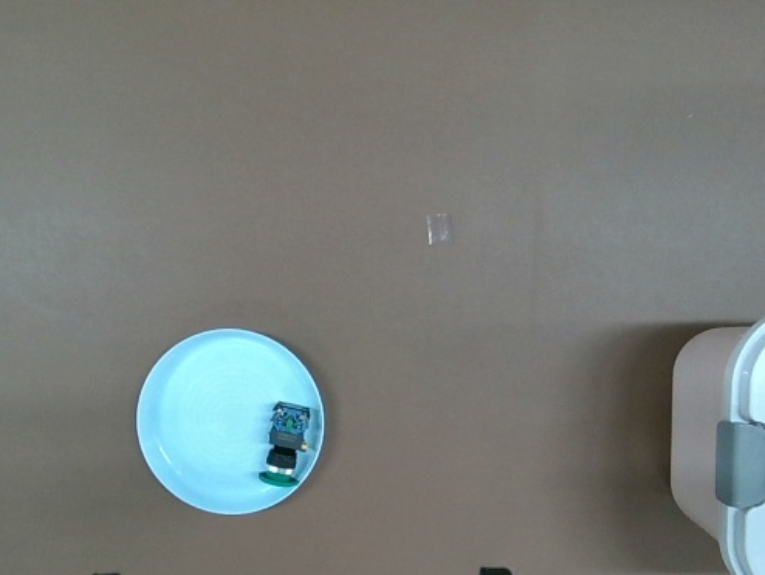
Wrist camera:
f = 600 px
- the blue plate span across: 0.18 m
